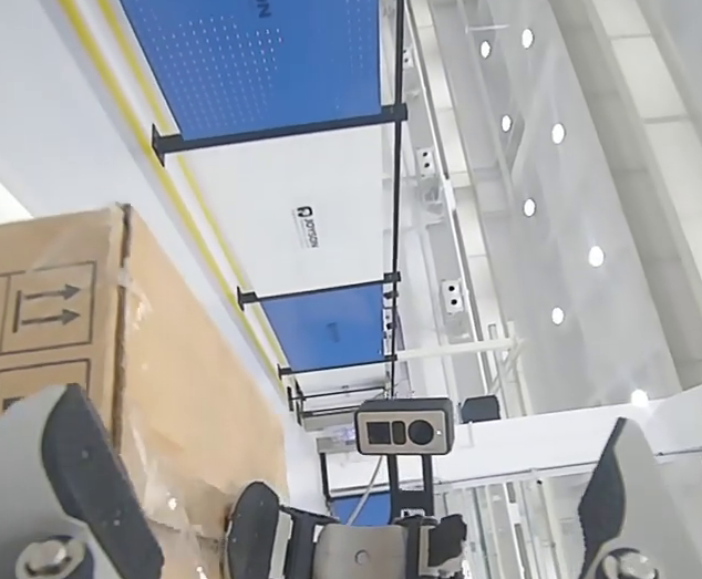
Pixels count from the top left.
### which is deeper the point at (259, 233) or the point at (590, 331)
The point at (590, 331).

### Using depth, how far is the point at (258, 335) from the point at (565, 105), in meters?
Around 4.73 metres.

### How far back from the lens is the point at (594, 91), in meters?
Around 6.41 metres.

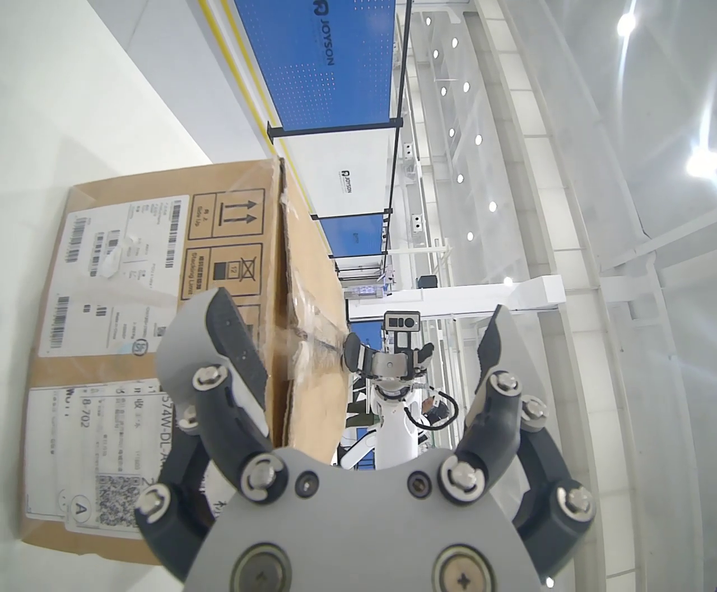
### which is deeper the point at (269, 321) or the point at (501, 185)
The point at (501, 185).

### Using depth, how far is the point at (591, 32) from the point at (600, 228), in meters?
Around 3.18 metres.

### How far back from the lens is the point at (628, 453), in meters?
Around 3.76 metres.

